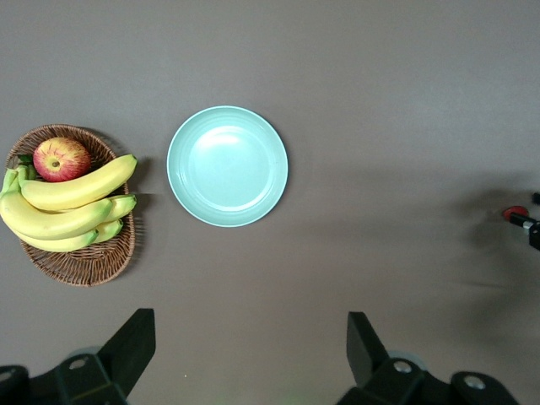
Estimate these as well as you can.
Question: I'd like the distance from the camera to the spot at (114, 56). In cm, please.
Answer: 52.2 cm

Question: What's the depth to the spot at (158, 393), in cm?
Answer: 66.0 cm

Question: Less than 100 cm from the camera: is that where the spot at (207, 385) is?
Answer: yes

